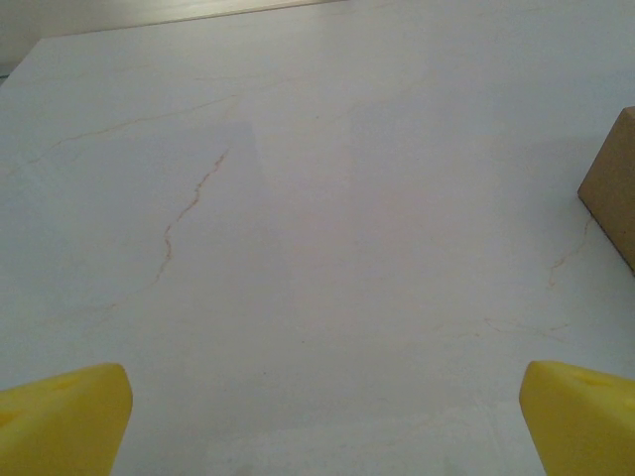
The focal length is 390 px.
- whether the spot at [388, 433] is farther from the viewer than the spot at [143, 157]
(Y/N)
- N
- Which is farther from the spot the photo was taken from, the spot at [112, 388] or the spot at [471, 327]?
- Farther: the spot at [471, 327]
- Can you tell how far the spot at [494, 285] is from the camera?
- 17.1 cm.
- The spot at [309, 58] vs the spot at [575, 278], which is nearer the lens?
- The spot at [575, 278], it seems.
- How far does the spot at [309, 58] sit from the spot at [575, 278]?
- 25.1 cm or so.
